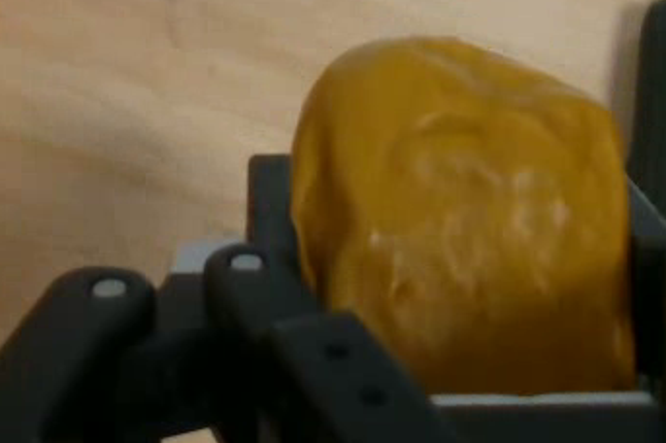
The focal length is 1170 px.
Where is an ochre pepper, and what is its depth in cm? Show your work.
Pixel: (463, 206)
Endpoints: (294, 223), (628, 209)
Size in the image = sqrt((628 - 294)^2 + (223 - 209)^2) = 334 px
True size ≈ 4.5 cm
Depth = focal length * true size / size in the image = 1170 * 4.5 / 334 = 15.8 cm
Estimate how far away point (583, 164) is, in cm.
15.9
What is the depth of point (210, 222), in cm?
32.8
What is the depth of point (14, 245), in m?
0.320
